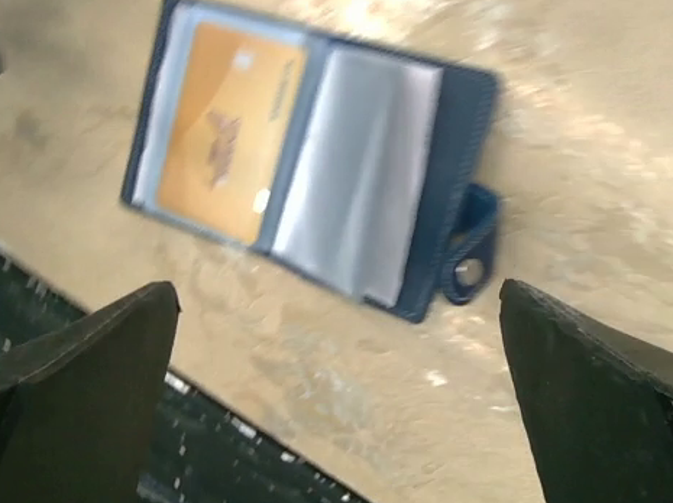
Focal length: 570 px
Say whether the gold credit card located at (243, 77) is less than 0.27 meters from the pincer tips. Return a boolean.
true
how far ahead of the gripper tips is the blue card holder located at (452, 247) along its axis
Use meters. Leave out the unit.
0.05
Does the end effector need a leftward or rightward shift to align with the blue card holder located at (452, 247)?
right
